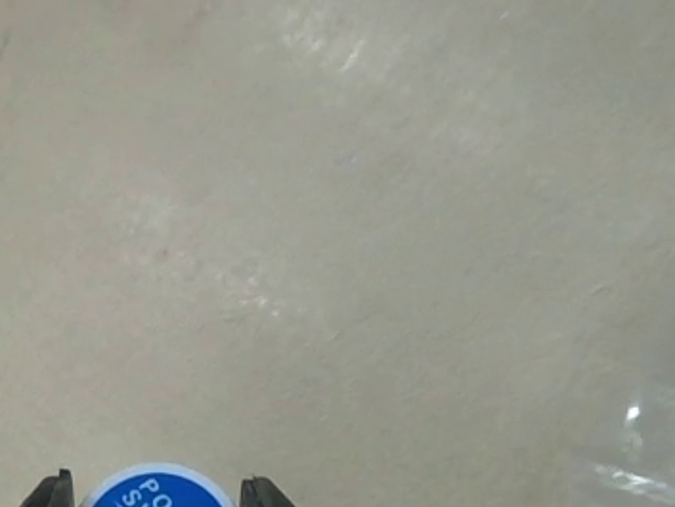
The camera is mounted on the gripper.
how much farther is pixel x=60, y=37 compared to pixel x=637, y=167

The distance from the camera to pixel x=60, y=37 exceeds that to pixel x=637, y=167 by 1.6in.

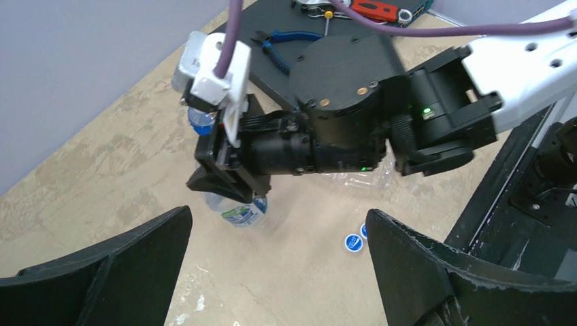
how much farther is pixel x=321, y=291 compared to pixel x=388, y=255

The distance from the camera to pixel x=321, y=291 exceeds that to pixel x=388, y=255 by 13.7in.

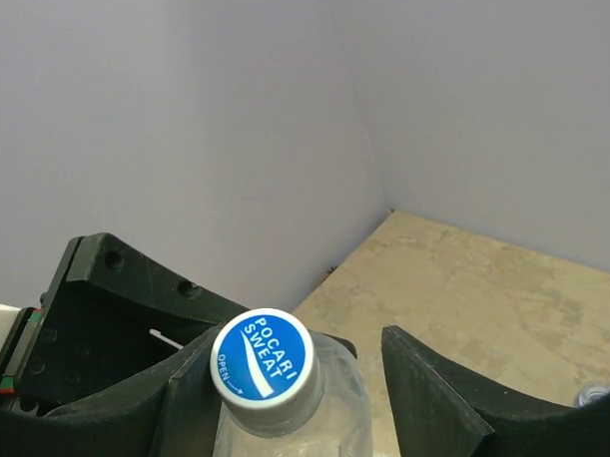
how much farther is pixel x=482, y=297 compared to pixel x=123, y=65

The distance from the camera to pixel x=482, y=297 exceeds that to pixel x=123, y=65 by 5.5in.

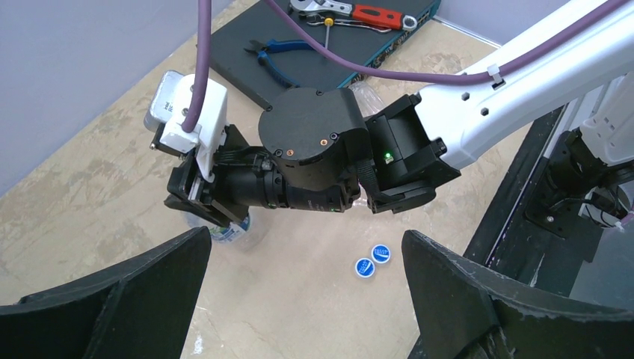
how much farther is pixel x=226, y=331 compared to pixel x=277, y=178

The distance from the camera to pixel x=226, y=331 exceeds that to pixel x=277, y=178 by 7.3in.

